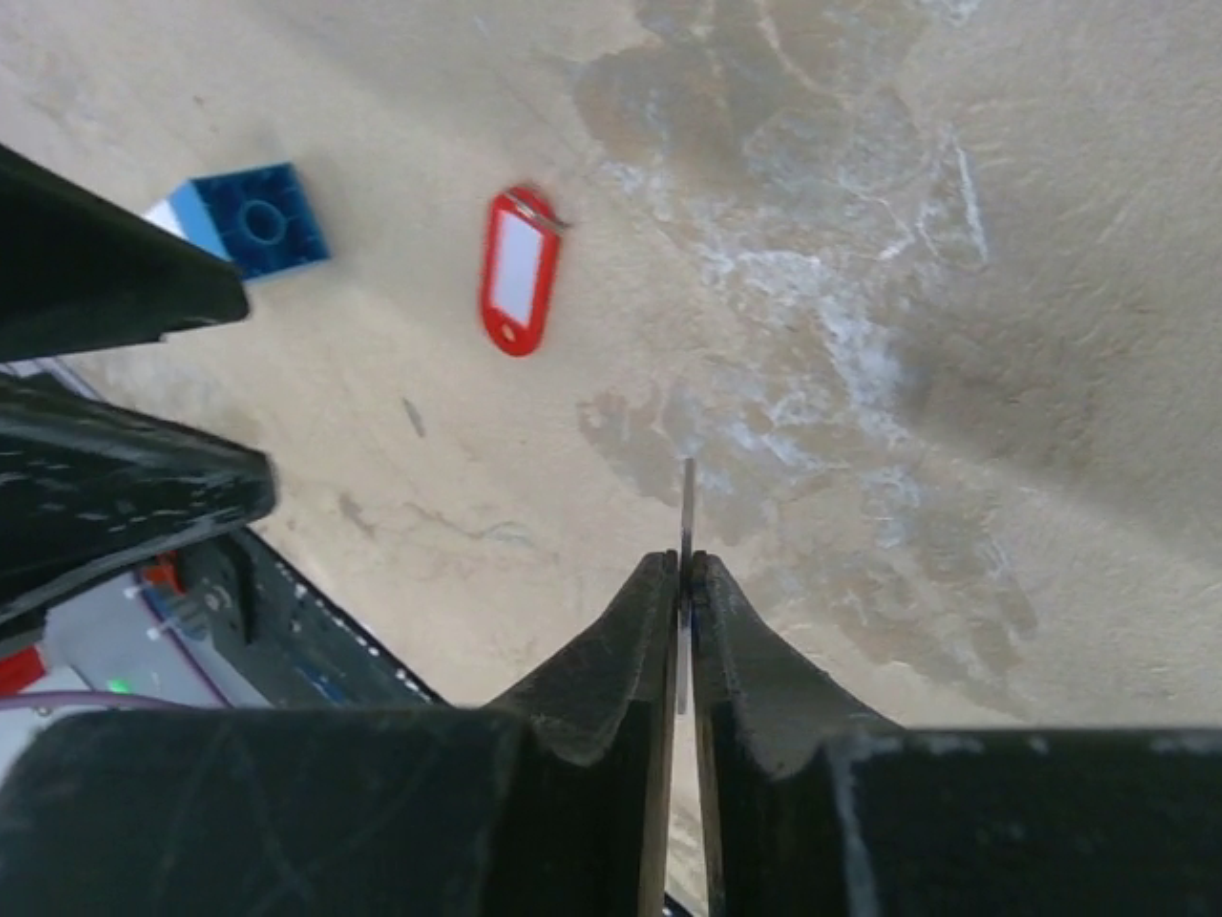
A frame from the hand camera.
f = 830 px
what depth is the red tag located at x=526, y=230 at

209 mm.

Give the true size of the red tag located at x=526, y=230 along its longest axis.

46 mm.

